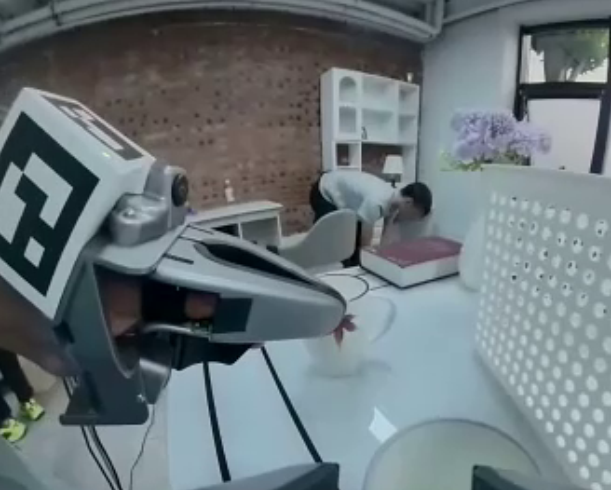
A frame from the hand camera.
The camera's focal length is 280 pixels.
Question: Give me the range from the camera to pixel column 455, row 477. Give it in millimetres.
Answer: 75 millimetres

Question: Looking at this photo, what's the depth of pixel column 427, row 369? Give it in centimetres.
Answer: 26.4 centimetres

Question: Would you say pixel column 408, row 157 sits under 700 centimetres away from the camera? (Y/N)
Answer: Y

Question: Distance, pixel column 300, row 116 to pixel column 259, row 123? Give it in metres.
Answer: 0.394 metres

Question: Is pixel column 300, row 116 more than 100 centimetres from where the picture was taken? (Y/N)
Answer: Y

